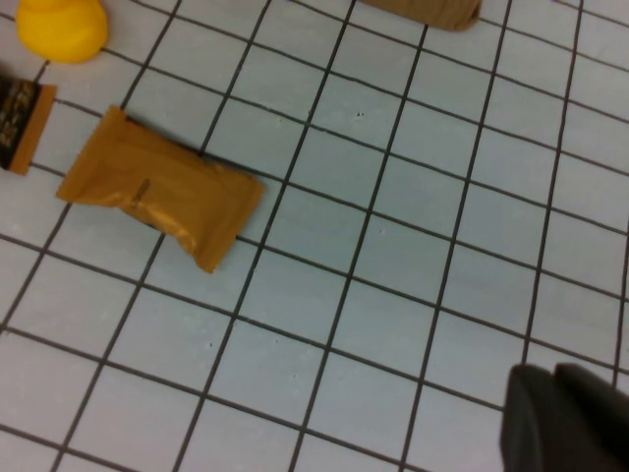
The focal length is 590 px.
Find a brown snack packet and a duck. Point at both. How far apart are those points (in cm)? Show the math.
Brown snack packet: at (128, 167), depth ≈ 29.2 cm
Duck: at (62, 29), depth ≈ 31.4 cm
Gap across the image ≈ 8.5 cm
Depth gap = 31.4 - 29.2 = 2.2 cm
Total distance = sqrt(gap across the image^2 + depth gap^2) = sqrt(8.5^2 + 2.2^2) = 8.8 cm
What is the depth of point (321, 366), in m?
0.289
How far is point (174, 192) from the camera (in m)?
0.287
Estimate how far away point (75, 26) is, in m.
0.316
